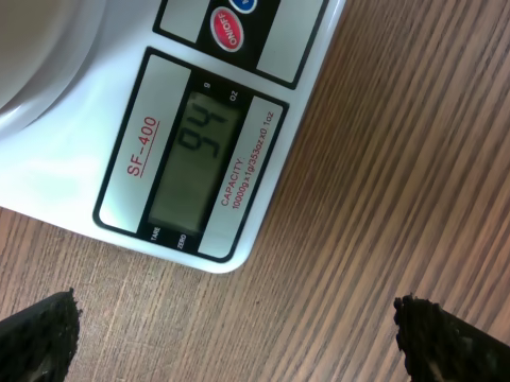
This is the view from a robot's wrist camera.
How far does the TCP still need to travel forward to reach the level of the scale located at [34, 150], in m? Close to 0.045 m.
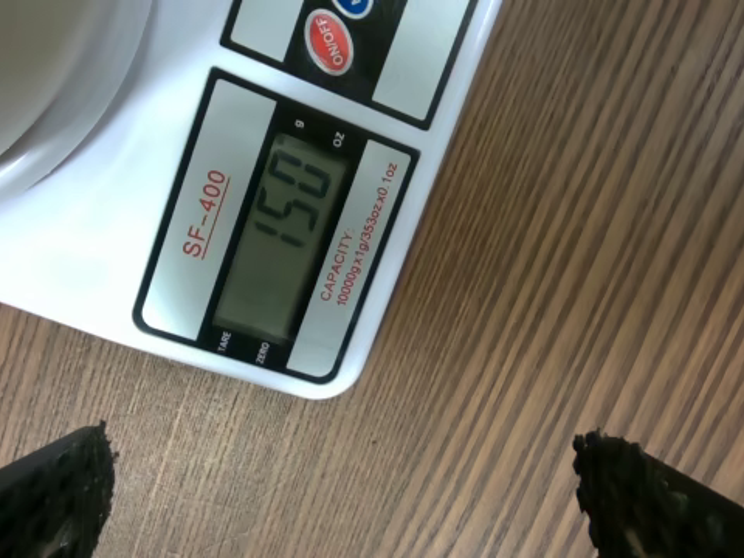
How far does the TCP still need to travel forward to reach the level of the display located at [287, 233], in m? Close to 0.051 m.
